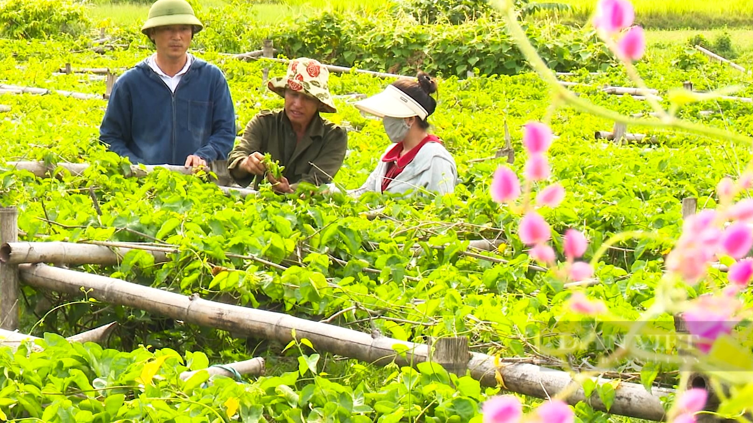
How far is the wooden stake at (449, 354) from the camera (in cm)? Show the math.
Edge pixels: (457, 337), (457, 375)
Physical size ≈ 14.0 cm
Size in pixels = 375 − 337 = 38 px
Focal length ≈ 2700 px
Depth = focal length × physical size ÷ size in pixels = 2700 × 14.0 ÷ 38 = 994.7 cm
